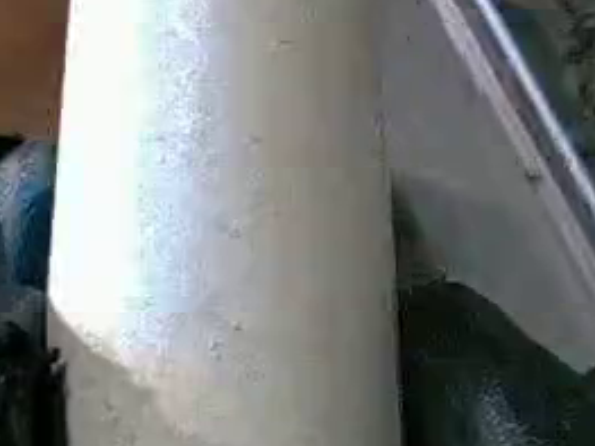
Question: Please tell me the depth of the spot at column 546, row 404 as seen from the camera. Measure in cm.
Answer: 8.2

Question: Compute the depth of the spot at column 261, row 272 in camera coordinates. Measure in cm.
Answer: 8.9

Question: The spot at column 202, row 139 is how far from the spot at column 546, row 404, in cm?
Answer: 4.2

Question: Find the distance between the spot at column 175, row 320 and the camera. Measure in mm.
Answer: 87

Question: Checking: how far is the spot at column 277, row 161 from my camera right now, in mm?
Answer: 94

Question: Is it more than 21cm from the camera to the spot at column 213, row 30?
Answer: No

